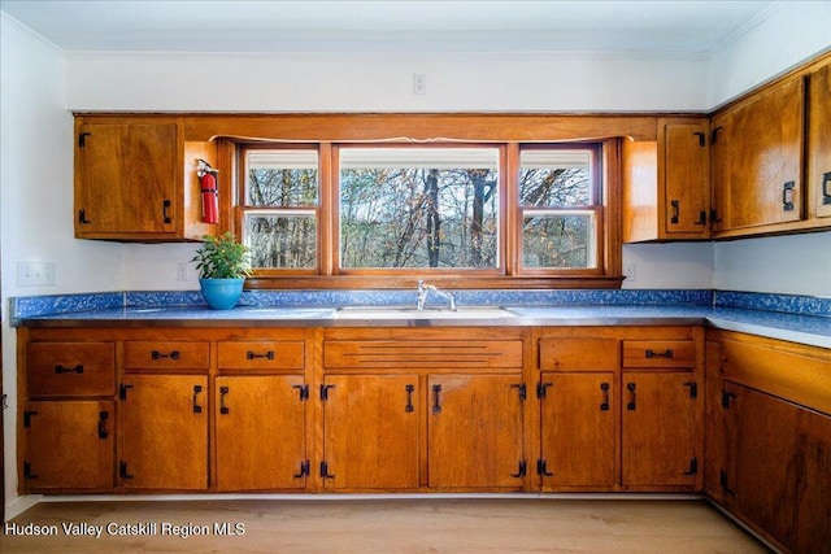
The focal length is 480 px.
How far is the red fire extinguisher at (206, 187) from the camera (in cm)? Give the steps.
Edges: (207, 162), (208, 224)
Real size ≈ 35.6 cm
Size in the image = sqrt((208 - 207)^2 + (224 - 162)^2) = 62 px
Distance = focal length * real size / size in the image = 480 * 35.6 / 62 = 275.6 cm
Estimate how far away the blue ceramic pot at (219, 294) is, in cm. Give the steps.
Edges: (200, 289), (243, 289)
Real size ≈ 24.1 cm
Size in the image = 243 - 200 = 43 px
Distance = focal length * real size / size in the image = 480 * 24.1 / 43 = 269.0 cm
